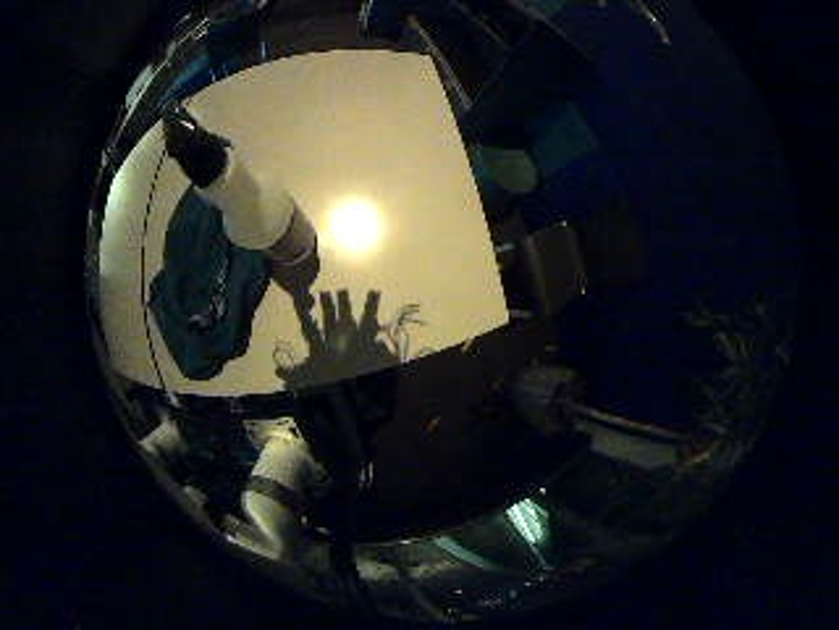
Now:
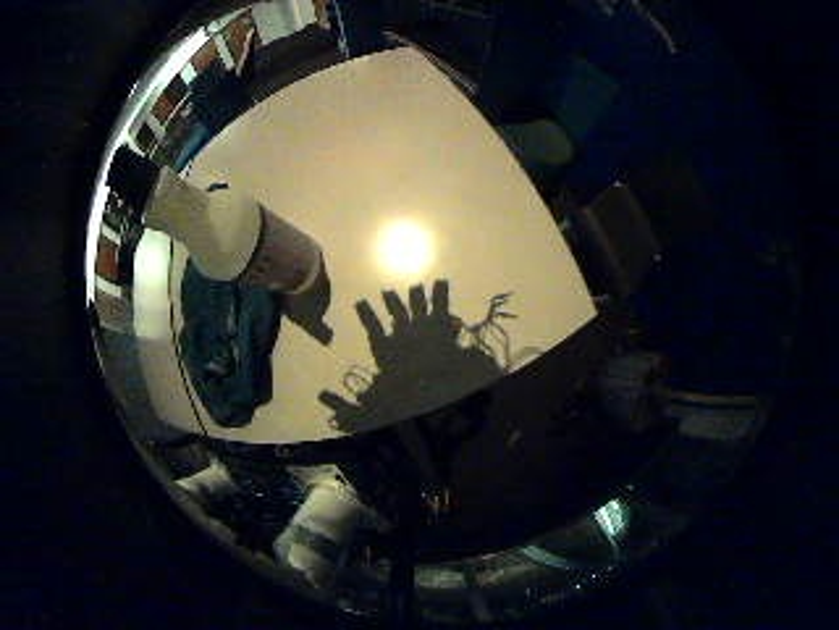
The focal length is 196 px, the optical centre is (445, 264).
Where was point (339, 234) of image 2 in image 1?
[332, 224]
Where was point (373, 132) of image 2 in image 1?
[375, 140]
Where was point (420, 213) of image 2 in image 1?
[398, 223]
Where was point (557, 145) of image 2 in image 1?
[524, 176]
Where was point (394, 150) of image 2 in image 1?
[389, 164]
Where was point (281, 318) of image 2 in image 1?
[270, 284]
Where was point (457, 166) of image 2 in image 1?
[433, 192]
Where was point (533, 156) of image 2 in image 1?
[496, 180]
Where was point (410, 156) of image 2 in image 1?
[400, 173]
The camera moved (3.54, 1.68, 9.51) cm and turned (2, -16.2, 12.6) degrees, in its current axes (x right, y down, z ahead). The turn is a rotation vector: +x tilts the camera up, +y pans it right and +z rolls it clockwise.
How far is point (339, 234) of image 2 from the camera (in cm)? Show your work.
Same point in image 1: (332, 224)
Lens distortion: too large to triangulate
Estimated depth ≈ 24.3 cm
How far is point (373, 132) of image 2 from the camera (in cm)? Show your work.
Same point in image 1: (375, 140)
Lens distortion: too large to triangulate
Estimated depth ≈ 28.9 cm
